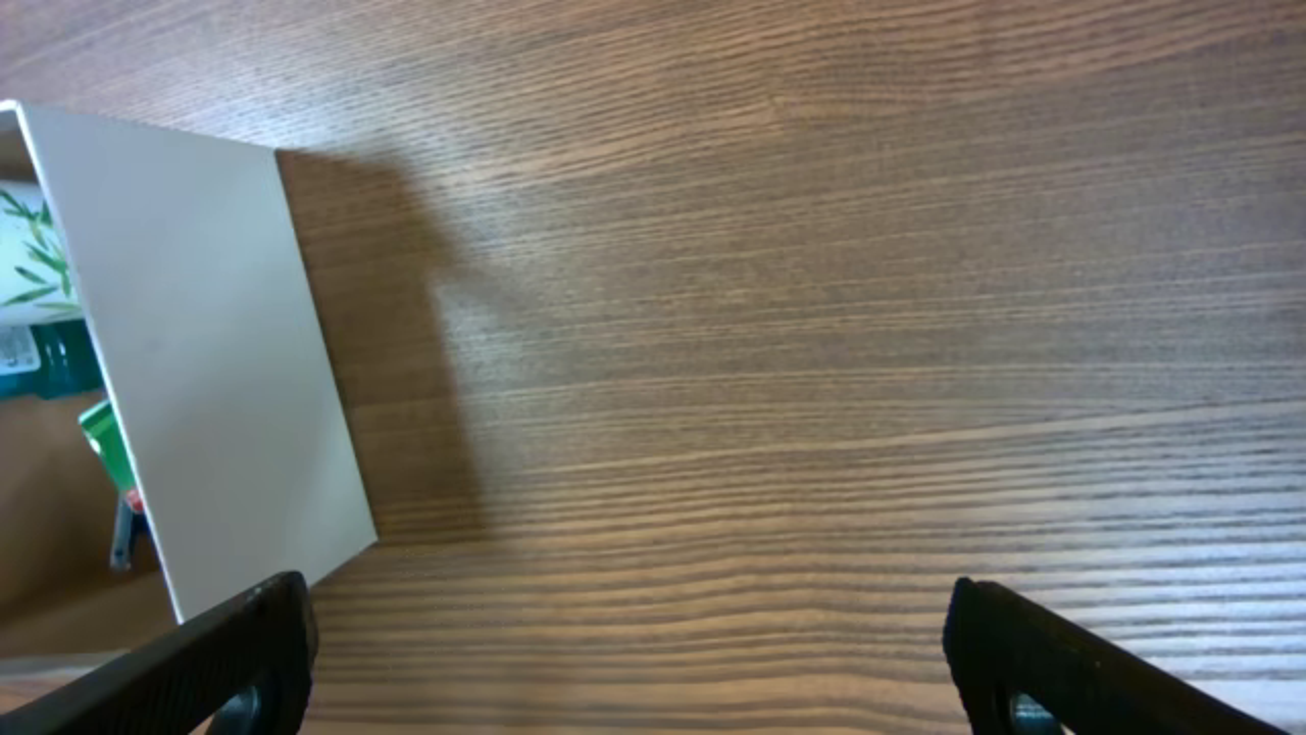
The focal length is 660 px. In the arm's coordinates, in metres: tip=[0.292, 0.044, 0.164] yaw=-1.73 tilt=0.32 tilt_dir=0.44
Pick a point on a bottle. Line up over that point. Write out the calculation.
Bottle: pixel (47, 350)
Spot straight below the gripper: (731, 381)
Error right in the image ~ -0.295 m
Error up in the image ~ 0.010 m
Image right, in the arm's axes = (cos(yaw), sin(yaw)) = (cos(-1.73), sin(-1.73)) = (-0.159, -0.987)
Image up, in the arm's axes = (-sin(yaw), cos(yaw)) = (0.987, -0.159)
Move = error right * image right + error up * image up = -0.295 * (-0.159, -0.987) + 0.010 * (0.987, -0.159) = (0.057, 0.290) m
Goal = tip + move = (0.292, 0.044) + (0.057, 0.290) = (0.349, 0.334) m
Length of the move = sqrt(0.057**2 + 0.290**2) = 0.296 m
Lined up before moving (within 0.02 m)? 0.296 >= 0.02, so no
